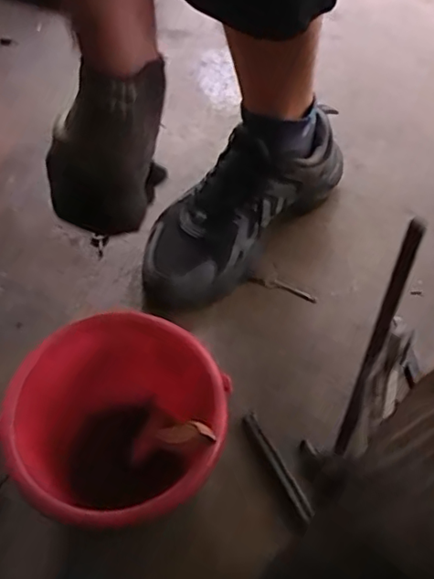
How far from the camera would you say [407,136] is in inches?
30.11

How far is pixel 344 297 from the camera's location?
1.988ft

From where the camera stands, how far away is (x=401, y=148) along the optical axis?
751 millimetres

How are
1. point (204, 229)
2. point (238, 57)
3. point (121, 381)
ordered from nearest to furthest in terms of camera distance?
point (121, 381), point (238, 57), point (204, 229)

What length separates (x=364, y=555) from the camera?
214 millimetres

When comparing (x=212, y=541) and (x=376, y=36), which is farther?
(x=376, y=36)

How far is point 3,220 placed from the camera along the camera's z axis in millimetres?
676

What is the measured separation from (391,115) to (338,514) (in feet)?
2.230

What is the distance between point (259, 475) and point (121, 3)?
1.267ft

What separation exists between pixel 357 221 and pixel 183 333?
1.097ft

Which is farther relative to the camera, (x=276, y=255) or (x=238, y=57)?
(x=276, y=255)

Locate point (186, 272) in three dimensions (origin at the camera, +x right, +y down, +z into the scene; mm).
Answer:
(-30, -17, 575)

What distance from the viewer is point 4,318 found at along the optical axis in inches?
23.54

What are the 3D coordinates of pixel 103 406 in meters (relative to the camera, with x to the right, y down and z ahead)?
(-0.096, 0.100, 0.495)

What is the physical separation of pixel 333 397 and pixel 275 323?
96 mm

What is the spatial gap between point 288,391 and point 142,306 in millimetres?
179

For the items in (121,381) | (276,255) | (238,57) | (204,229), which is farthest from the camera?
(276,255)

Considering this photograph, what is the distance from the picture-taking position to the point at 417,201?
69.6cm

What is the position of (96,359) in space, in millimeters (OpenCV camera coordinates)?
(-91, 52, 439)

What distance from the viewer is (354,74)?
0.817m

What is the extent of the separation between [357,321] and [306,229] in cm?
13.3

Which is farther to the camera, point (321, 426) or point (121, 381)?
point (321, 426)

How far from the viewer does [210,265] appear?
0.577 meters
